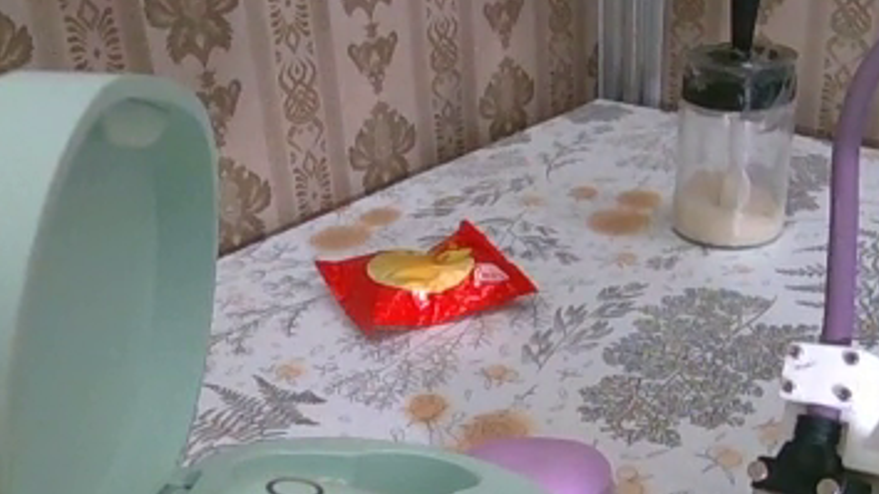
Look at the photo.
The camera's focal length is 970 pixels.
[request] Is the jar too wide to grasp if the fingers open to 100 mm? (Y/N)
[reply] N
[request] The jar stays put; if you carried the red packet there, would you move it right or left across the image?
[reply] right
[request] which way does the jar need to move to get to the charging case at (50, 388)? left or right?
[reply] left
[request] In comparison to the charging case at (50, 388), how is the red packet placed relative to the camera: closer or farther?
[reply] farther
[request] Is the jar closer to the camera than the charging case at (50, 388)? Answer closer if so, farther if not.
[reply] farther
